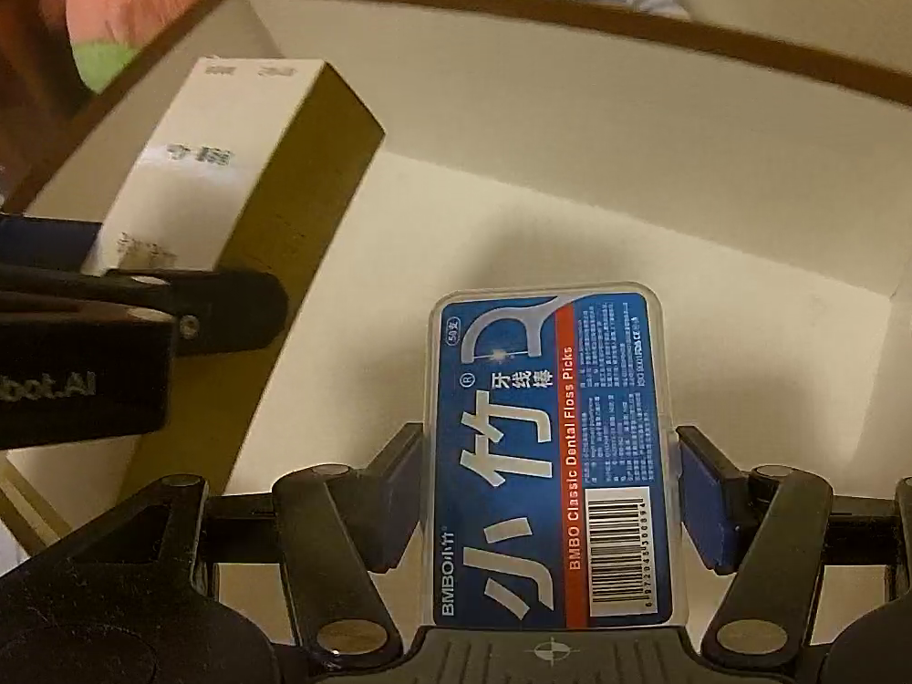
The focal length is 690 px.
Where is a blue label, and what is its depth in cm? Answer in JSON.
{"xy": [550, 533], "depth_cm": 11.8}
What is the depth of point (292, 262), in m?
0.17
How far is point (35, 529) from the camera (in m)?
0.14
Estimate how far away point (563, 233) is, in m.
0.32
